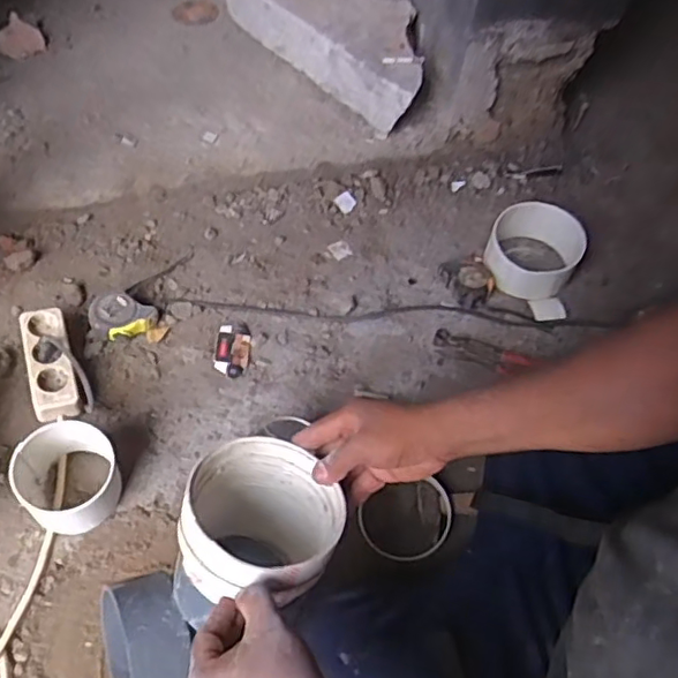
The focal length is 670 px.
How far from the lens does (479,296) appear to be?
1.04 metres

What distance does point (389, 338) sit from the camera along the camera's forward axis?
1026 mm

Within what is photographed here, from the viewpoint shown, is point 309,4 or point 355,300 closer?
point 355,300

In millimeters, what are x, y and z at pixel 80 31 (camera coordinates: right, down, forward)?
(-509, -605, 1310)

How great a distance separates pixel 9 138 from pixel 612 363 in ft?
3.49

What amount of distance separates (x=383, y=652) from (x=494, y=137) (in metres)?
0.93

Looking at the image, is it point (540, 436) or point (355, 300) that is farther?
point (355, 300)

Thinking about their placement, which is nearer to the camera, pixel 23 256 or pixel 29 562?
pixel 29 562

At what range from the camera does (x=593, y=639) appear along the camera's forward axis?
415 millimetres

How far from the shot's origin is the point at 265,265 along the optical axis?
1094mm

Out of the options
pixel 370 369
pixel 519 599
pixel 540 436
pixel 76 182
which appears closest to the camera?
pixel 540 436

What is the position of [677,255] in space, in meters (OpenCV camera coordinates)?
(0.580, -0.143, 1.141)

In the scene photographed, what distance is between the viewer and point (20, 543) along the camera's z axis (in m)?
0.83

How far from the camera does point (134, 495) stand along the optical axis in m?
0.87

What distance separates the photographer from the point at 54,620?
2.573 feet

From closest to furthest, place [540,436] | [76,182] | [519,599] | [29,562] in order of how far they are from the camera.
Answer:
[540,436]
[519,599]
[29,562]
[76,182]

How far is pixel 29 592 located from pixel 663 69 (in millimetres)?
1542

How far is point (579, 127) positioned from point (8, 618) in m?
1.23

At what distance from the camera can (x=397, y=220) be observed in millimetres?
1166

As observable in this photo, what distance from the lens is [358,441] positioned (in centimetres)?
56.3

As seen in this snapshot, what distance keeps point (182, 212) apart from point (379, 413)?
691 millimetres

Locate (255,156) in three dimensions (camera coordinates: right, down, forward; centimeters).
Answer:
(-14.2, -31.2, 113.5)

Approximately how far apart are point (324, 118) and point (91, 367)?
584mm
